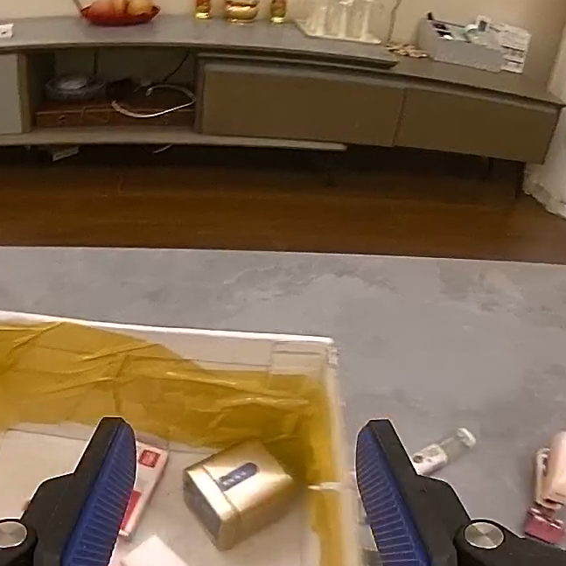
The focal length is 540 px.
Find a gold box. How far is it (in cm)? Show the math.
Pixel: (237, 490)
Opposite edges: (195, 516), (279, 464)
Apparent span = sqrt((279 - 195)^2 + (516 - 464)^2) = 99 px
Physical span: about 6.0 cm
Depth = focal length * physical span / apparent span = 540 * 6.0 / 99 = 32.7 cm
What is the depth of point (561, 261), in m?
1.485
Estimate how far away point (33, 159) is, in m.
1.612
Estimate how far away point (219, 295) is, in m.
0.508
